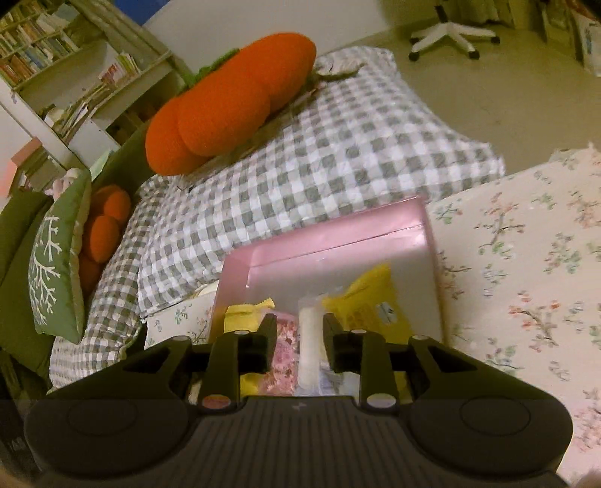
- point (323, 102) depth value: 414mm
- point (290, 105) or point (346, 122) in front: point (346, 122)
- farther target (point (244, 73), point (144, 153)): point (144, 153)
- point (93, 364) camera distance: 367mm
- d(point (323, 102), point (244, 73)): 142mm
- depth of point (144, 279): 425mm
